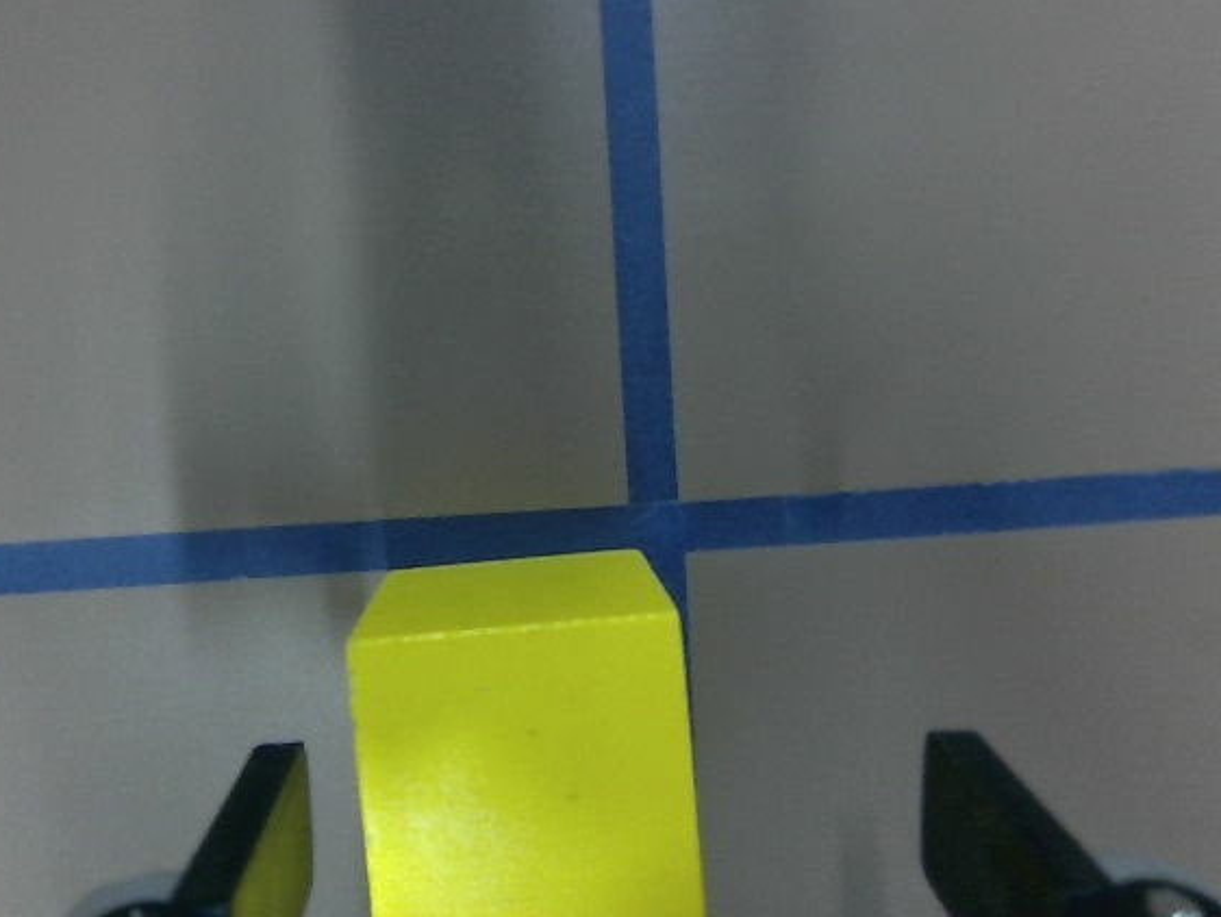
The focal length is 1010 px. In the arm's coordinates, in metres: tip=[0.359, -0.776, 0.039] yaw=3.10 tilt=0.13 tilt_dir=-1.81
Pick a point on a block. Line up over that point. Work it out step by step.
Block: at (522, 709)
Where the gripper would land: (609, 760)
Error right in the image: about -0.014 m
Error up in the image: about 0.012 m
Image right, in the arm's axes = (cos(yaw), sin(yaw)) = (cos(3.10), sin(3.10)) = (-0.999, 0.042)
Image up, in the arm's axes = (-sin(yaw), cos(yaw)) = (-0.042, -0.999)
Move = error right * image right + error up * image up = -0.014 * (-0.999, 0.042) + 0.012 * (-0.042, -0.999) = (0.013, -0.013) m
Target = tip + move = (0.359, -0.776) + (0.013, -0.013) = (0.372, -0.789) m
Distance to move = sqrt(0.013^2 + (-0.013)^2) = 0.018 m
Lined up to begin with (within 0.02 m)? 0.018 < 0.02, so yes
